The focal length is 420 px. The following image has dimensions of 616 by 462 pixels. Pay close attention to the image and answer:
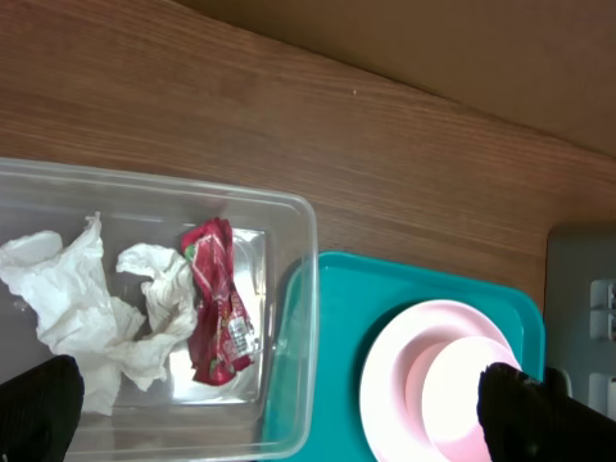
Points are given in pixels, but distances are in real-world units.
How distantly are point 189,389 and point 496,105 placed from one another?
449mm

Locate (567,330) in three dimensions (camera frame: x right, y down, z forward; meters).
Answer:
(0.286, 0.110, 0.475)

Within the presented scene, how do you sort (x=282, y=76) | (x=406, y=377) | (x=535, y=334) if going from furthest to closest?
(x=535, y=334)
(x=282, y=76)
(x=406, y=377)

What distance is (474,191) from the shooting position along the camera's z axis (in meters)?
0.501

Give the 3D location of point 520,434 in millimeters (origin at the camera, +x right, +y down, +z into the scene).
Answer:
(41, 40, 83)

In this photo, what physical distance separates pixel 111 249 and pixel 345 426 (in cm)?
27.4

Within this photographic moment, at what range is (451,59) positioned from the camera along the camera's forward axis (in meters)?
0.430

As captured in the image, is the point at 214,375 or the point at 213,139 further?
the point at 213,139

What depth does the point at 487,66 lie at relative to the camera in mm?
430

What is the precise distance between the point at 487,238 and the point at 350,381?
0.233 metres

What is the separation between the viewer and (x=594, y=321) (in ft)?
1.478

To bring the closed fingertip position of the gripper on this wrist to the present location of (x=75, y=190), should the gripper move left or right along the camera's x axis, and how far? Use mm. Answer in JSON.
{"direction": "left", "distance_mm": 164}

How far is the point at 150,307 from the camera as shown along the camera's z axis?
336mm

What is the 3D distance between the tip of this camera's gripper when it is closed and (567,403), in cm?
5.6

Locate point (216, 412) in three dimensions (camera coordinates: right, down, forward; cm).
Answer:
(-8.1, 16.0, 36.1)

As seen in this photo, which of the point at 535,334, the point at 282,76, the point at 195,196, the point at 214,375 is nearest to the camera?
the point at 195,196

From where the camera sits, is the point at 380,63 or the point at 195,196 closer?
the point at 195,196

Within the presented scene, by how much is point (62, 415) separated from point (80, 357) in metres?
0.261

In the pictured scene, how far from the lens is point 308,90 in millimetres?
450

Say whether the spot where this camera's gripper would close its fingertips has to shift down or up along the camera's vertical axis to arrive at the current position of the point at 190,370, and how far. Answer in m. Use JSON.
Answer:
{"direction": "down", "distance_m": 0.086}

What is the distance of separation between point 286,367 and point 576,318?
32.8 centimetres

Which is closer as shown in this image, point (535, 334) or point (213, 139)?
point (213, 139)

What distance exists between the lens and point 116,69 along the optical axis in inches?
15.25

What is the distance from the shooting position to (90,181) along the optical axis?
27.7 centimetres

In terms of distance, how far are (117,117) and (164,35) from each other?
0.100 m

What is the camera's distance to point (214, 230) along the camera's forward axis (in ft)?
1.129

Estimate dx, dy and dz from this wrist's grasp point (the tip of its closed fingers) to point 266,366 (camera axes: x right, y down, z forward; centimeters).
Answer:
(-3.2, 8.9, 28.3)
